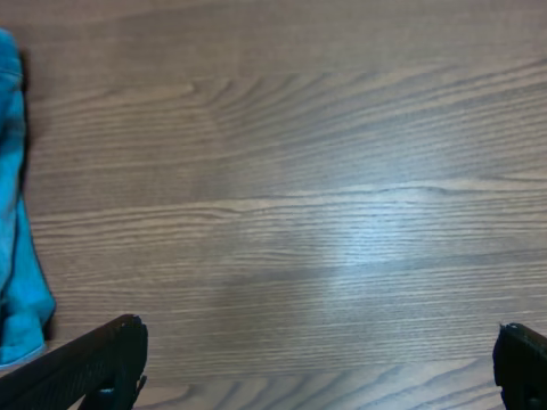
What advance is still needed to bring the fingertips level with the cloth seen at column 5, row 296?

~17.8 cm

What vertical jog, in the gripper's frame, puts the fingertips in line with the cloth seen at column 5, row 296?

13.8 cm down

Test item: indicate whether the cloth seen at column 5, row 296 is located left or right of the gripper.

Left

